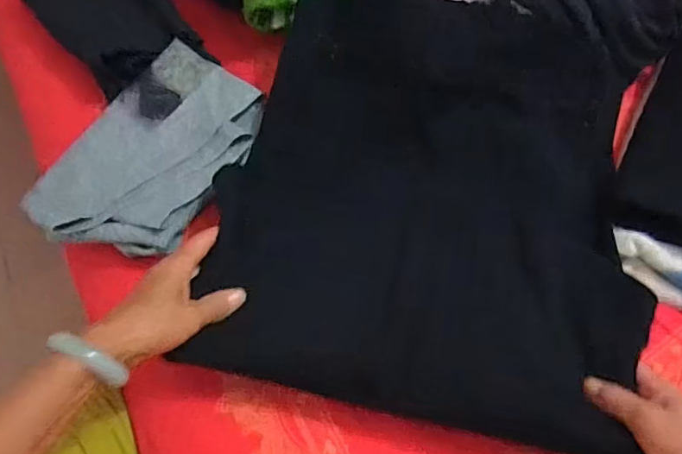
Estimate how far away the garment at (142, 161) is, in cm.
55.1
